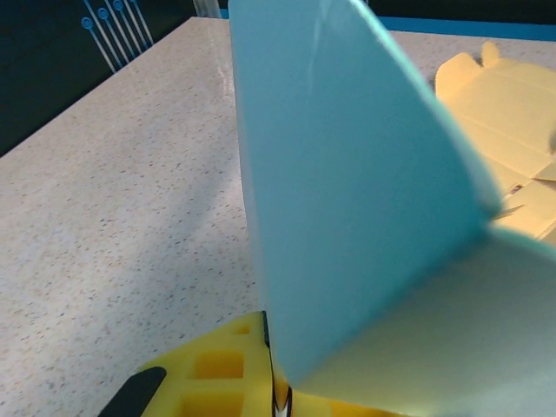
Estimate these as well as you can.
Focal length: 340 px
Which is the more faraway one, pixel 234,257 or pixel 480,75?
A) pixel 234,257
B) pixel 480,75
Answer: B) pixel 480,75
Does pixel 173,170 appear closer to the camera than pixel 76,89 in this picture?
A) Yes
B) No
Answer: A) Yes
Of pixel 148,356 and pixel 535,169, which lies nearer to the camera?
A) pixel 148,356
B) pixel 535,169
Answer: A) pixel 148,356
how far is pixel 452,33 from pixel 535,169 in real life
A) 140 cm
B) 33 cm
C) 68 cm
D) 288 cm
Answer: B) 33 cm
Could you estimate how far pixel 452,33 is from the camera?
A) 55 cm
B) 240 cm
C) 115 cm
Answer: A) 55 cm
